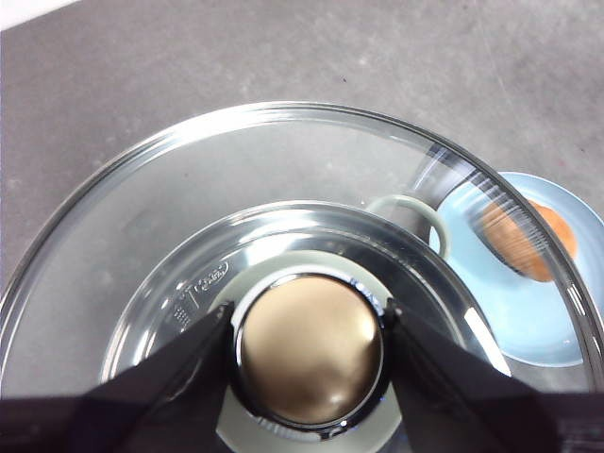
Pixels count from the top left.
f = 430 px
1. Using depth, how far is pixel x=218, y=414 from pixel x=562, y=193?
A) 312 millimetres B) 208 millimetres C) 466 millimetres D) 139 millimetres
C
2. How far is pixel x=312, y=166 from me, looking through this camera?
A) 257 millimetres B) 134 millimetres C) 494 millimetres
C
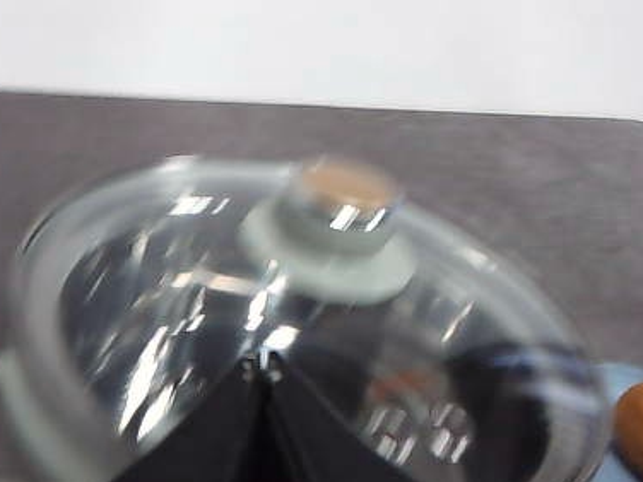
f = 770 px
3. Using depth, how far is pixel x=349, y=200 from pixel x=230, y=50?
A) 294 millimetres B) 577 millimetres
B
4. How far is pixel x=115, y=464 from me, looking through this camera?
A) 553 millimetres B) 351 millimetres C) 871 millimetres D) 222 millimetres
D
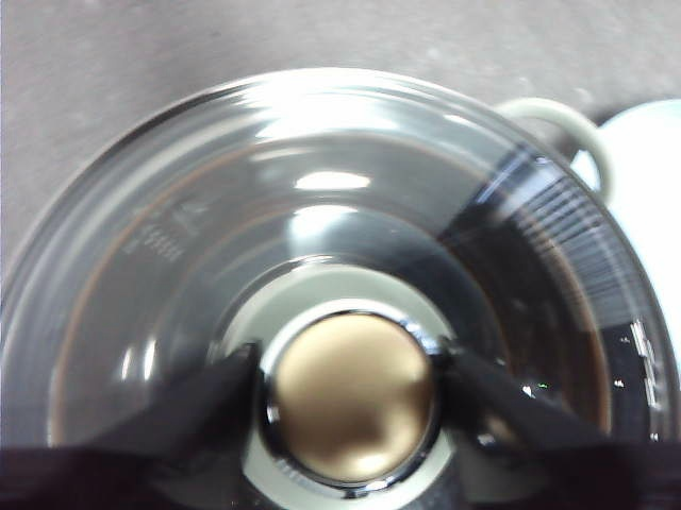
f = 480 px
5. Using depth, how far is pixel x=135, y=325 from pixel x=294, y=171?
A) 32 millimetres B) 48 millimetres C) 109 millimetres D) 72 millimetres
D
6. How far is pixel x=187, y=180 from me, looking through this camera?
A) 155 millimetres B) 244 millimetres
A
